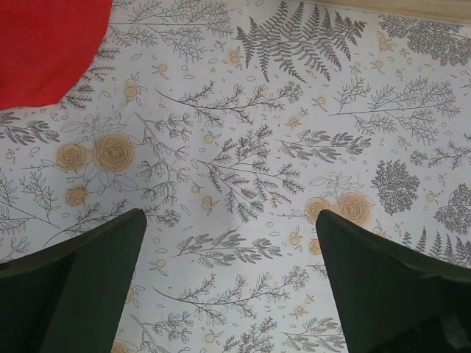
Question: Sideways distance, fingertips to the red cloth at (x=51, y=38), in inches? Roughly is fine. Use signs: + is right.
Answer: -7

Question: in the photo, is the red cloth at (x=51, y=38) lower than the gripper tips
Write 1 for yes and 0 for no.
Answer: 0

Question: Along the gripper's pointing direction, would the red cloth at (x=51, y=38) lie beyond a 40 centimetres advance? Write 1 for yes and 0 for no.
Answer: 0

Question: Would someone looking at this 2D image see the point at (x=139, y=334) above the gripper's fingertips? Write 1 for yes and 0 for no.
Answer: 0

